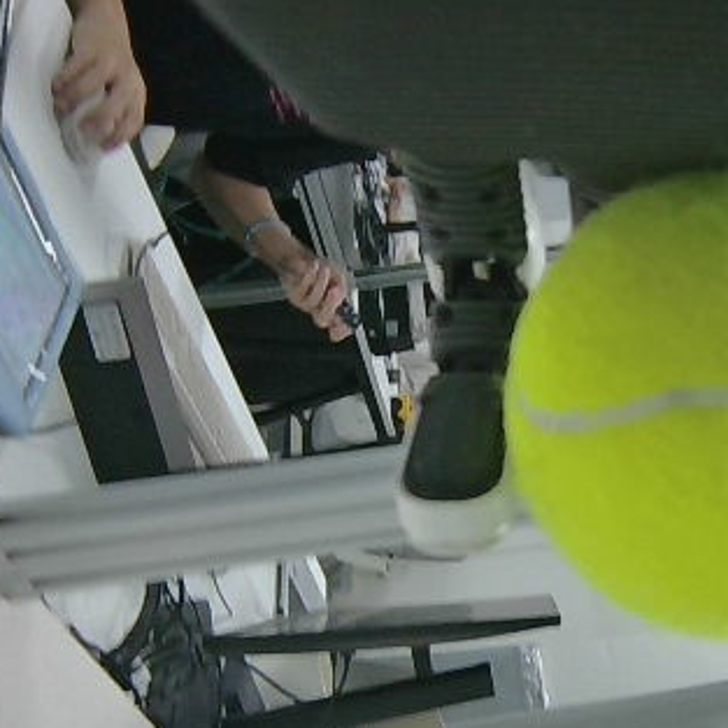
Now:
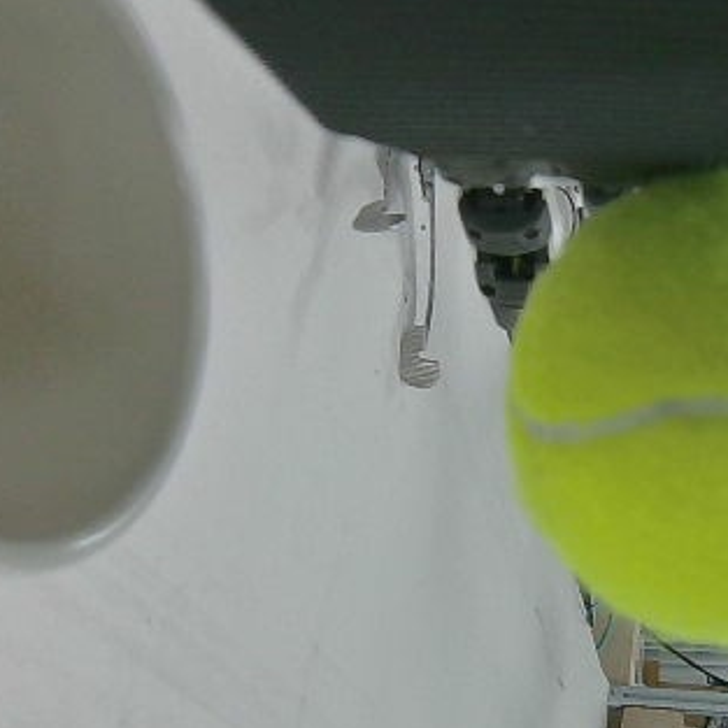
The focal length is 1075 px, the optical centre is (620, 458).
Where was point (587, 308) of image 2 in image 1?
moved
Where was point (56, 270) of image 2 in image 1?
out of view
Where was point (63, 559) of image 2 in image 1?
out of view
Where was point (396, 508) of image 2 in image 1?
out of view
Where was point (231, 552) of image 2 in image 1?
out of view
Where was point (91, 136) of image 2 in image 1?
out of view
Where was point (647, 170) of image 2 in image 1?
on the gripper
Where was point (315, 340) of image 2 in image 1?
out of view
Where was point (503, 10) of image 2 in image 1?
on the gripper
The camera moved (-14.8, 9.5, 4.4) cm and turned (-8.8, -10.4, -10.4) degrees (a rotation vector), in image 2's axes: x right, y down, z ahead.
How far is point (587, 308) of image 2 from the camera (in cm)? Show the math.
Same point in image 1: it moved, so can't triangulate
Depth ≈ 11.3 cm
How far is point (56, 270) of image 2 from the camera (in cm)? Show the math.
Same point in image 1: out of view, so can't triangulate
Depth ≈ 19.1 cm
